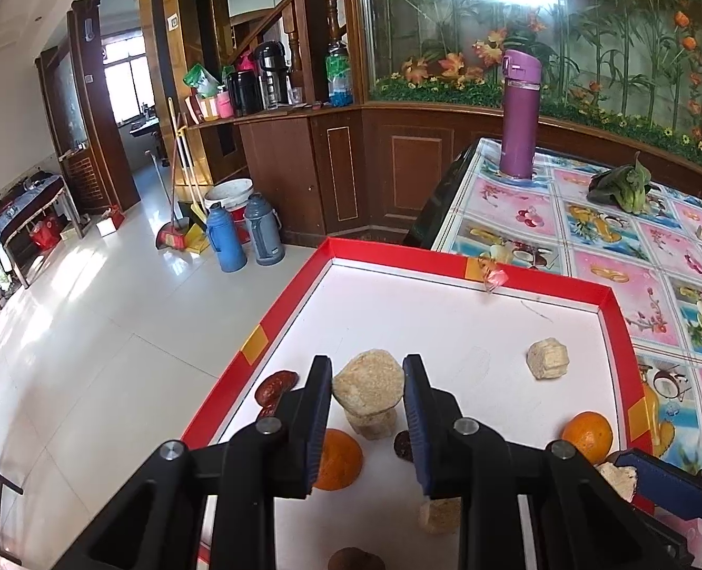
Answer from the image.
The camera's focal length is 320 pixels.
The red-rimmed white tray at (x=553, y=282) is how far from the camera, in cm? Its depth is about 23.0 centimetres.
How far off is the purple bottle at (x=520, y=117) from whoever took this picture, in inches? Looks like 16.6 inches.
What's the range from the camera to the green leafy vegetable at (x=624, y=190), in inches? About 14.3 inches from the camera.
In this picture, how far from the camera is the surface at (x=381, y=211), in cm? About 161.2 centimetres from the camera.
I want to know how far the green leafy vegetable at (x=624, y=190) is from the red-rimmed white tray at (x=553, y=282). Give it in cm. About 33.5 centimetres, straight-line.
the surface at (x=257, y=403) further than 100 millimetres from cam Yes
